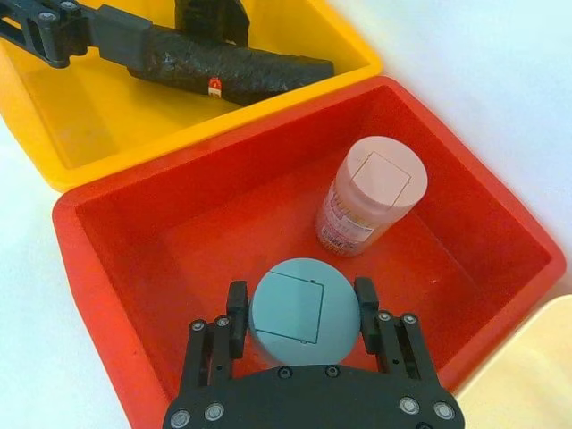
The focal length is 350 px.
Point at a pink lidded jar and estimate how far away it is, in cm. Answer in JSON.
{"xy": [368, 194], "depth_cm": 19.1}
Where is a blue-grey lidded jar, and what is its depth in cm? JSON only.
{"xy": [303, 315], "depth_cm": 15.2}
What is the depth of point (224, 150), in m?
0.205
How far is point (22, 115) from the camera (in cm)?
18.7
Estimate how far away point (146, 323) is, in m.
0.214
